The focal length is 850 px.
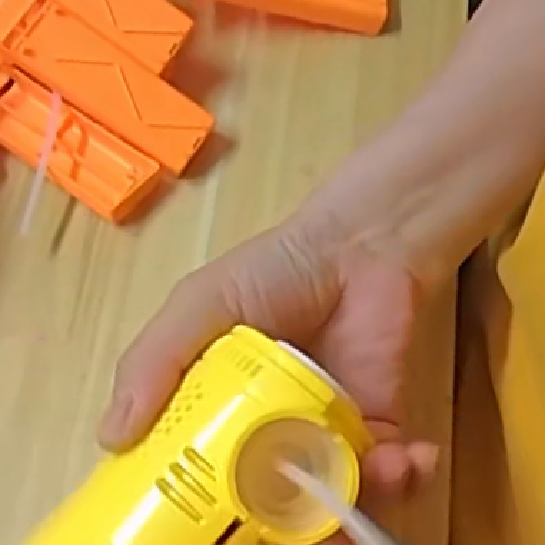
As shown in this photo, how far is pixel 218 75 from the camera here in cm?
42.8

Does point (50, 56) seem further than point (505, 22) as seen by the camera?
Yes

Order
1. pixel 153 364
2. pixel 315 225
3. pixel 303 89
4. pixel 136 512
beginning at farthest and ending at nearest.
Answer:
pixel 303 89, pixel 315 225, pixel 153 364, pixel 136 512

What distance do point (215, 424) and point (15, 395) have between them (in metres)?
0.161

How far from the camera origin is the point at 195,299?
0.851 feet

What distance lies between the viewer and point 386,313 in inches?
11.20

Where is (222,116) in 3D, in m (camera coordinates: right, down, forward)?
(-0.025, -0.077, 0.418)

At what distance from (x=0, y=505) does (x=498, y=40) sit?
268 millimetres

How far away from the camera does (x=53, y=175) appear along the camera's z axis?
0.389m

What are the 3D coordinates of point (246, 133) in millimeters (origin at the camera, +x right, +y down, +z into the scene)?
(-13, -68, 415)

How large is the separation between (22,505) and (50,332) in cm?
7.4

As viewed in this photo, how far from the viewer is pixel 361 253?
0.941 feet

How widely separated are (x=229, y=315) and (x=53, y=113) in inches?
7.78

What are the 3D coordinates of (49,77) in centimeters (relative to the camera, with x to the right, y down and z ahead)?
(-10.1, -8.8, 38.5)

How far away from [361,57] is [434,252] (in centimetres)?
17.5

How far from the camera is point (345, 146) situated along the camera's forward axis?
0.419 m

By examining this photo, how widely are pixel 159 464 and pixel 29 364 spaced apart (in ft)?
0.510

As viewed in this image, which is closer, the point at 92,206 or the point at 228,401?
the point at 228,401

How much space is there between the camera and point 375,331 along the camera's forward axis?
28.3cm

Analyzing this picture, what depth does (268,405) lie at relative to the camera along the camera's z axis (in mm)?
223

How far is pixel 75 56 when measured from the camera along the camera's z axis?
38.2cm

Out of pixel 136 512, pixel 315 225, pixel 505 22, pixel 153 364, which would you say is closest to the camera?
pixel 136 512

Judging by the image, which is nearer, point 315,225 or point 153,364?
point 153,364
